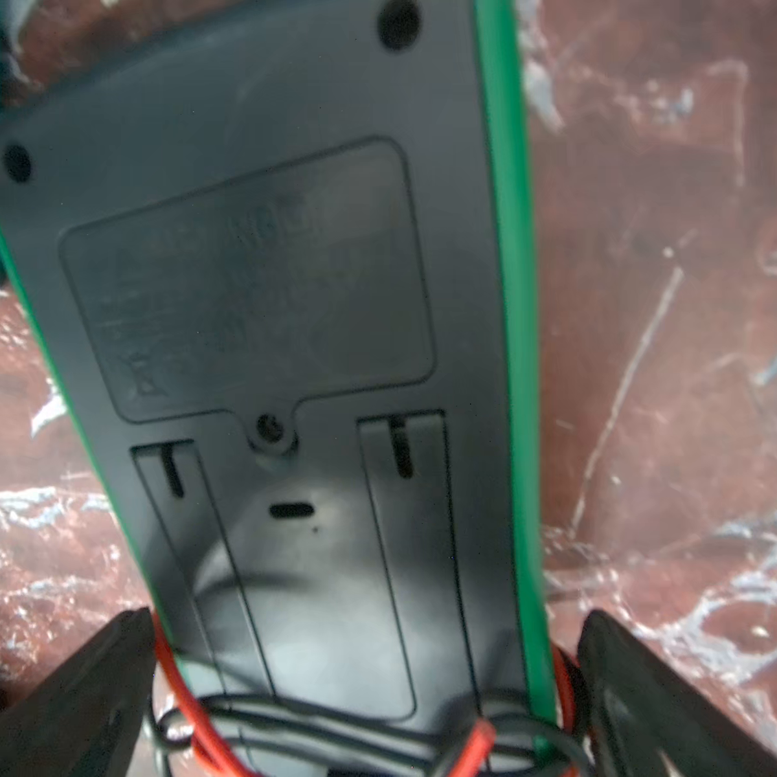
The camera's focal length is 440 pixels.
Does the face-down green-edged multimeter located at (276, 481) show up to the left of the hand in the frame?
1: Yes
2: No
1: Yes
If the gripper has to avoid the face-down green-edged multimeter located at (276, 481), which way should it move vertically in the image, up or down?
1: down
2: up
1: down
